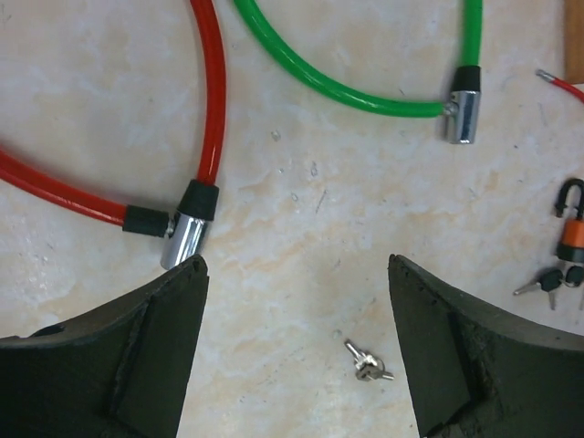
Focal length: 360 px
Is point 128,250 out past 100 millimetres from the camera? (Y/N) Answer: Y
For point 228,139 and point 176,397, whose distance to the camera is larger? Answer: point 228,139
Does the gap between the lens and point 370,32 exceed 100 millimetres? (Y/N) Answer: Y
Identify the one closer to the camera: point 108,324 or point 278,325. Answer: point 108,324
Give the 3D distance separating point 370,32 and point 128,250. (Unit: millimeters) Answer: 227 millimetres
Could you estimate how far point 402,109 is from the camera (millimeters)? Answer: 260 millimetres
